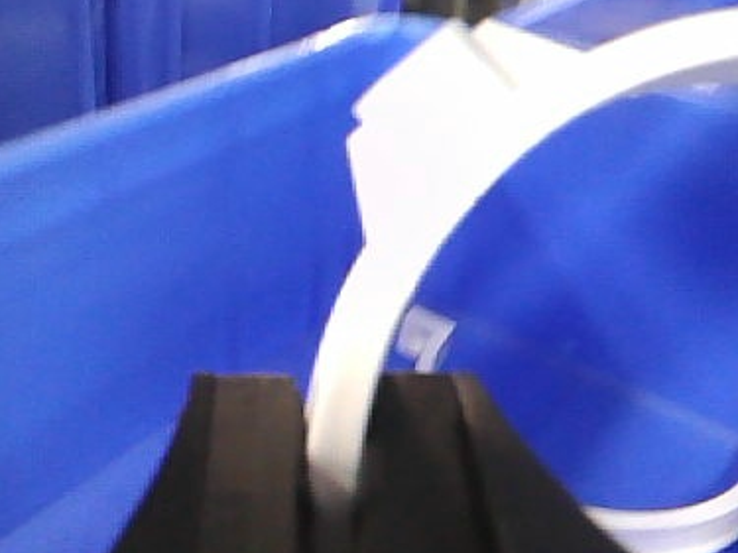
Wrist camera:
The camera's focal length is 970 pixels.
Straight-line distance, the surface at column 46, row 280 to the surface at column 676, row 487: 28.3 cm.
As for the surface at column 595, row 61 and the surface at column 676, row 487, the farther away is the surface at column 676, row 487.
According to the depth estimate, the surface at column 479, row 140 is 10.7 cm from the camera.
